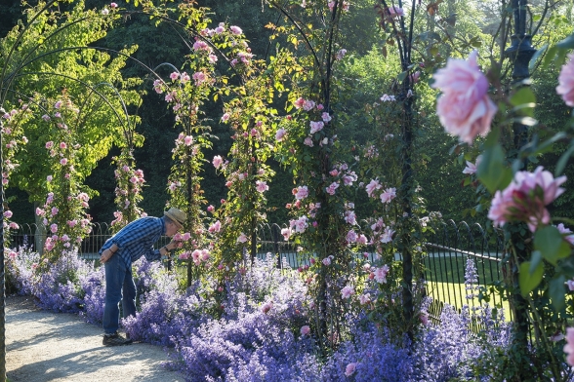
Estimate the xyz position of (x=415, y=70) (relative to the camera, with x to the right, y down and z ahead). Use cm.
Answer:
(83, -78, 431)

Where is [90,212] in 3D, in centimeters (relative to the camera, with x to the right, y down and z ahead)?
(-597, 67, 2033)

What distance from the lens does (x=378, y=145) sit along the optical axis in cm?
480

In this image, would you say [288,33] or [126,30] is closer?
[288,33]

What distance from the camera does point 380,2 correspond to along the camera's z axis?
461cm

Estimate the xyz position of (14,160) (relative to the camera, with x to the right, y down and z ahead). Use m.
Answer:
(-5.45, -0.61, 13.45)

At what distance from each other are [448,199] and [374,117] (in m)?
9.80

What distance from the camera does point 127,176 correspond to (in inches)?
374

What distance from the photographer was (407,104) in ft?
15.2

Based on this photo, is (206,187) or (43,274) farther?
(206,187)

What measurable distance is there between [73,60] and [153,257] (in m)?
8.91

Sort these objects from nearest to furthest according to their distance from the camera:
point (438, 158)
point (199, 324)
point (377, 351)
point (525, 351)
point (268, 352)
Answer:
point (525, 351), point (377, 351), point (268, 352), point (199, 324), point (438, 158)

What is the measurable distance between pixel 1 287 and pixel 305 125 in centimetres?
253

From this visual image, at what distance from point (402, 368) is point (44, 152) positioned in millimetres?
12291

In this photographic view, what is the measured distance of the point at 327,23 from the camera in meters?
5.37

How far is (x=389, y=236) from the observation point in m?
4.64

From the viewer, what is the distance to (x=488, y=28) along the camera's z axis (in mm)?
29821

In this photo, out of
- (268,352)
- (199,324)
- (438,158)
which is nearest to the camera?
(268,352)

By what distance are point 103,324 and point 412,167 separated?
3.69 meters

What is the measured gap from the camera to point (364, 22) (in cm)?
2330

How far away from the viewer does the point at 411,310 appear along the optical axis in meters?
4.68

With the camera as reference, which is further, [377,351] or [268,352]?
[268,352]

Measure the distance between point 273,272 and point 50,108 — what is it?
5.06 meters
